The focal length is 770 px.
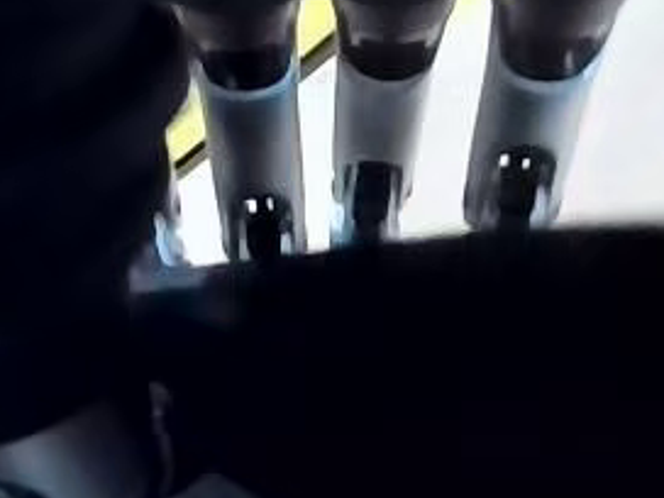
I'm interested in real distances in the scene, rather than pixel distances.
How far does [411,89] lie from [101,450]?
3.00 inches

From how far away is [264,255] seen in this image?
0.131 metres

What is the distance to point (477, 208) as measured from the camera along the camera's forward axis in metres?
0.143

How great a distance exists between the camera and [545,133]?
130 mm

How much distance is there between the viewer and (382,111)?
0.133 metres

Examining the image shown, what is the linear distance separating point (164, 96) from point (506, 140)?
0.071 meters

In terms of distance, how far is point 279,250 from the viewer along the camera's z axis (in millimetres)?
134

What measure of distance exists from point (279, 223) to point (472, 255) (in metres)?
0.033

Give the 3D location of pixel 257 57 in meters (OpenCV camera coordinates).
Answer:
(-0.011, -0.028, 0.118)

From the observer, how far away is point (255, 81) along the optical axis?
0.121 meters

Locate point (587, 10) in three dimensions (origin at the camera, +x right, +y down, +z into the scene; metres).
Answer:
(0.031, -0.029, 0.102)

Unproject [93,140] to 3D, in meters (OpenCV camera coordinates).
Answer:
(-0.022, -0.010, 0.070)

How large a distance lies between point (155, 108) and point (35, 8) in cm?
1.7

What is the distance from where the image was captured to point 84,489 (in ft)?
0.330

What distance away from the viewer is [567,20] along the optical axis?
105mm

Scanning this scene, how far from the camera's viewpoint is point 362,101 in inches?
5.24
